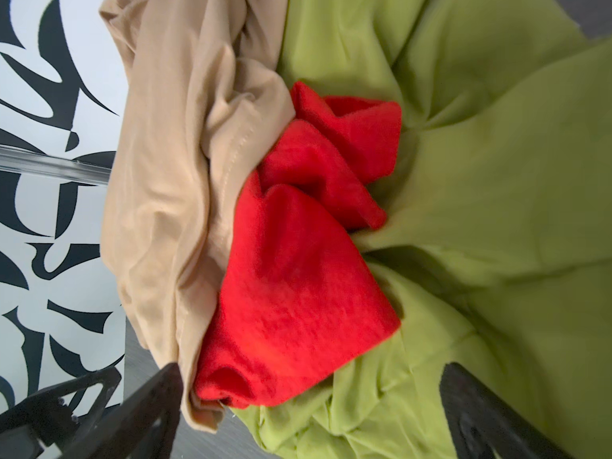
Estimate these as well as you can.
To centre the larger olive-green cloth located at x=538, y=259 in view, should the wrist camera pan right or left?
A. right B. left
A
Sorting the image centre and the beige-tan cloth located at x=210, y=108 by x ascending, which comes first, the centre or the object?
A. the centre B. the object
B
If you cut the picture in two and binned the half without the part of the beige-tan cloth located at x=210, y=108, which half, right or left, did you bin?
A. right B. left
A
